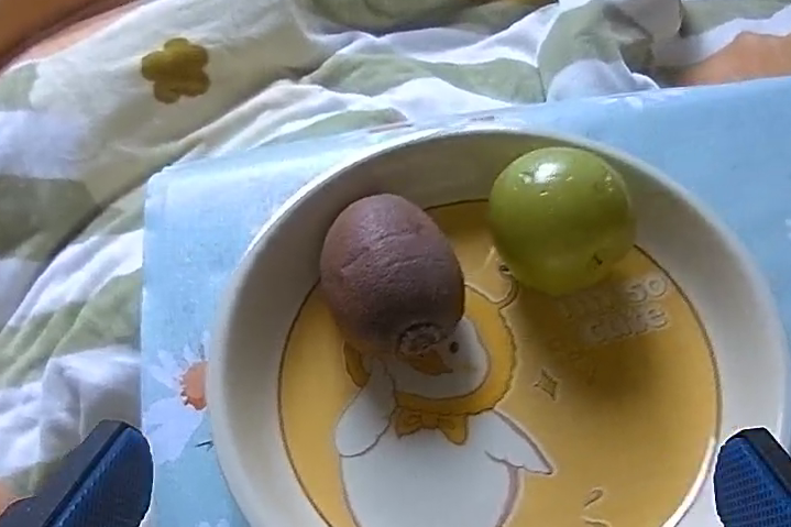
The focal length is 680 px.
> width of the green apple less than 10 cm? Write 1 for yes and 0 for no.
1
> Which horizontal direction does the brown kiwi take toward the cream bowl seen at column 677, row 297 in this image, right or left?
right
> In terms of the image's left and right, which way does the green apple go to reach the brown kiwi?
left
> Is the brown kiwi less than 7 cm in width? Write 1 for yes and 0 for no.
1
